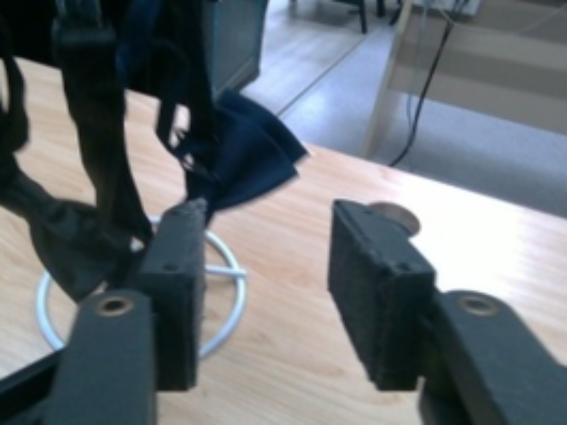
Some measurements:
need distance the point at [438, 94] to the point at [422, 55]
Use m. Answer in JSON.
{"result_m": 0.13}

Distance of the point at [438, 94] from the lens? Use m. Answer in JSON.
{"result_m": 1.39}

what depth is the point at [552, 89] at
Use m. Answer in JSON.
{"result_m": 1.28}

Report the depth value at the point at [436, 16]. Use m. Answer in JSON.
{"result_m": 1.27}

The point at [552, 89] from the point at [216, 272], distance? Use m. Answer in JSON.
{"result_m": 1.30}

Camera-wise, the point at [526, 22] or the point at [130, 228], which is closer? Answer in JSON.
{"result": "point at [130, 228]"}

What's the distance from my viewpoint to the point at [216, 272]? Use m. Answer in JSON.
{"result_m": 0.30}

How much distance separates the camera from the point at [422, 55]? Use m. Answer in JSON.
{"result_m": 1.33}

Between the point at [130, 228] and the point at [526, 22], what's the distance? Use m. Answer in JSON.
{"result_m": 1.34}

